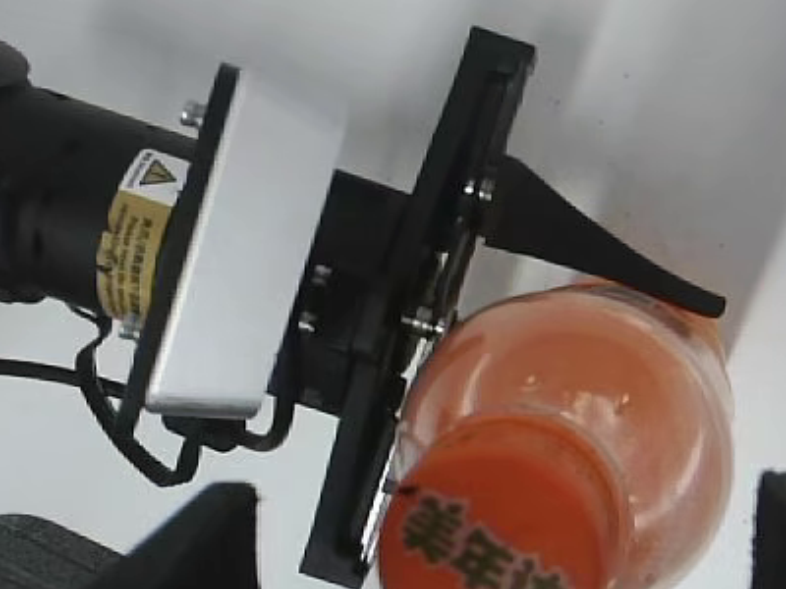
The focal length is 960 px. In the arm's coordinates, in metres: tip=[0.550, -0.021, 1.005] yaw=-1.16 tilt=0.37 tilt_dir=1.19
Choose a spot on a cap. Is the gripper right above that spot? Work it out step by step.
Cap: pixel (505, 523)
Spot straight below the gripper: (507, 553)
Error right in the picture ~ 0.001 m
Error up in the picture ~ 0.006 m
Picture right, in the arm's axes = (cos(yaw), sin(yaw)) = (cos(-1.16), sin(-1.16)) = (0.399, -0.917)
Picture up, in the arm's axes = (-sin(yaw), cos(yaw)) = (0.917, 0.399)
Move = error right * picture right + error up * picture up = 0.001 * (0.399, -0.917) + 0.006 * (0.917, 0.399) = (0.006, 0.001) m
Target = tip + move = (0.550, -0.021) + (0.006, 0.001) = (0.556, -0.020) m
Length of the move = sqrt(0.006**2 + 0.001**2) = 0.006 m
Lined up (within 0.02 m)? 0.006 < 0.02, so yes
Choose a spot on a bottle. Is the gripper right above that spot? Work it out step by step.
Bottle: pixel (562, 452)
Spot straight below the gripper: (507, 553)
Error right in the picture ~ 0.007 m
Error up in the picture ~ 0.013 m
Picture right, in the arm's axes = (cos(yaw), sin(yaw)) = (cos(-1.16), sin(-1.16)) = (0.399, -0.917)
Picture up, in the arm's axes = (-sin(yaw), cos(yaw)) = (0.917, 0.399)
Move = error right * picture right + error up * picture up = 0.007 * (0.399, -0.917) + 0.013 * (0.917, 0.399) = (0.015, -0.001) m
Target = tip + move = (0.550, -0.021) + (0.015, -0.001) = (0.565, -0.022) m
Length of the move = sqrt(0.015**2 + (-0.001)**2) = 0.015 m
Lined up (within 0.02 m)? 0.015 < 0.02, so yes
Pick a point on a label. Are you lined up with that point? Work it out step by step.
Label: pixel (152, 183)
Spot straight below the gripper: (507, 553)
Error right in the picture ~ -0.122 m
Error up in the picture ~ 0.047 m
Picture right, in the arm's axes = (cos(yaw), sin(yaw)) = (cos(-1.16), sin(-1.16)) = (0.399, -0.917)
Picture up, in the arm's axes = (-sin(yaw), cos(yaw)) = (0.917, 0.399)
Move = error right * picture right + error up * picture up = -0.122 * (0.399, -0.917) + 0.047 * (0.917, 0.399) = (-0.006, 0.131) m
Target = tip + move = (0.550, -0.021) + (-0.006, 0.131) = (0.544, 0.110) m
Length of the move = sqrt((-0.006)**2 + 0.131**2) = 0.131 m
Lined up (within 0.02 m)? 0.131 >= 0.02, so no
